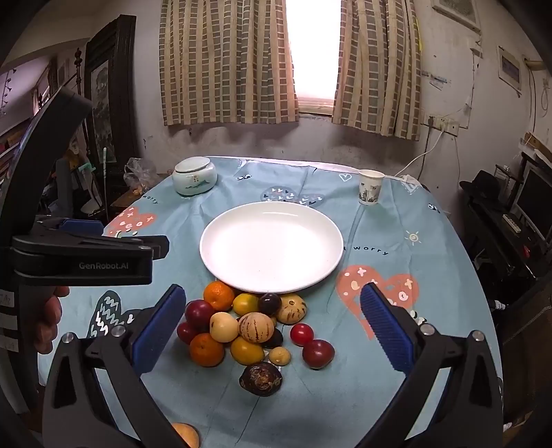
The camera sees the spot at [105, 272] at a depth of 7.8 cm.
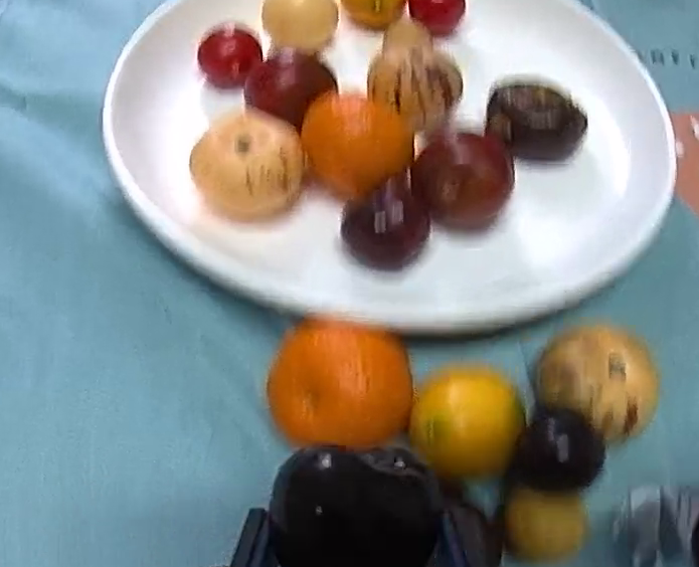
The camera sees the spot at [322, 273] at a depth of 23.0 cm.
